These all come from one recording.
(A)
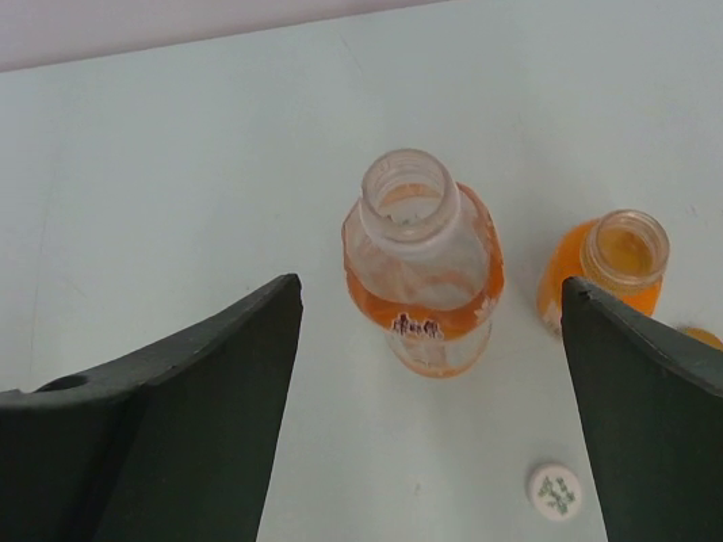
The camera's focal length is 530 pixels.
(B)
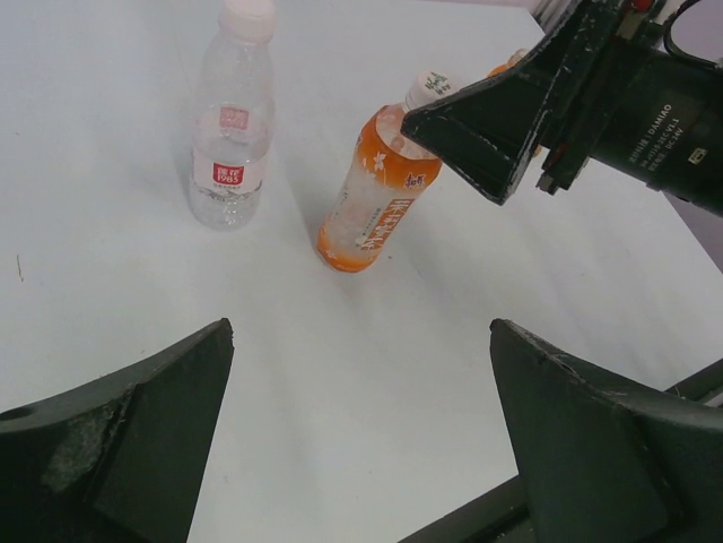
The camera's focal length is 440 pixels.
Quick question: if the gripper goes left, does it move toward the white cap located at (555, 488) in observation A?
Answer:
Nope.
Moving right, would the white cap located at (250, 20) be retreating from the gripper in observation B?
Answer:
Nope.
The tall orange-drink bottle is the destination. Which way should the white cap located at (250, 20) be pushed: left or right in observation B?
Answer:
Right.
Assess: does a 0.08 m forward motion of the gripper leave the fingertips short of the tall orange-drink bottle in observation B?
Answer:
Yep.
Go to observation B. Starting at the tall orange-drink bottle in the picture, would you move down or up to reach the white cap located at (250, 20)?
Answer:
Up.
